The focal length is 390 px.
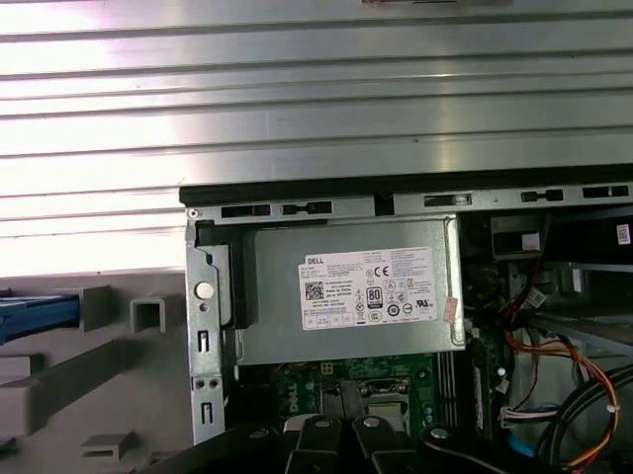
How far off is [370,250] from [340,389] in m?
0.092

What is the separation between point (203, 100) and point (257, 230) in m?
0.226

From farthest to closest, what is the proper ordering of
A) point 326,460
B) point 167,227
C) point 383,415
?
point 167,227 → point 383,415 → point 326,460

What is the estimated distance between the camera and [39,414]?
0.238m

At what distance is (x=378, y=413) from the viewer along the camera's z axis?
13.88 inches

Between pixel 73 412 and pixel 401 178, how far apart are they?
0.368 meters

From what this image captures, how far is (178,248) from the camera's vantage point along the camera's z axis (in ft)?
1.244

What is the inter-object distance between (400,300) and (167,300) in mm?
213

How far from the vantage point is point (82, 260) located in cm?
37.7

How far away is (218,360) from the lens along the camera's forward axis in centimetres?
20.5

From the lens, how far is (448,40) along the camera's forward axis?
0.392 meters

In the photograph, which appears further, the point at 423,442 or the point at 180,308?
the point at 180,308

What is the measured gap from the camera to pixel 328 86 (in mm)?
389

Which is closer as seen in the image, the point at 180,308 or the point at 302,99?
the point at 180,308

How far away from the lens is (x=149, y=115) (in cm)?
38.3

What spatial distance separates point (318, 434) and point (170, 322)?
0.886 ft

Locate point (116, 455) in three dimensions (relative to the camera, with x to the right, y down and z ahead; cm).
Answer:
(-17.7, 18.9, 34.1)

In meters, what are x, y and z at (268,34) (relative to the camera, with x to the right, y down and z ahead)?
(-0.048, -0.208, 0.388)

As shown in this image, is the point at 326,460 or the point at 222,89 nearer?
the point at 326,460

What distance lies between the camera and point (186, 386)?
1.209 ft

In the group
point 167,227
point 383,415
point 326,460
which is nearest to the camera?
point 326,460

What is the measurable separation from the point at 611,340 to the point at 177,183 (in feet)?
1.222

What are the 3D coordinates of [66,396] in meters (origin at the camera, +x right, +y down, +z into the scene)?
(-0.176, 0.109, 0.272)
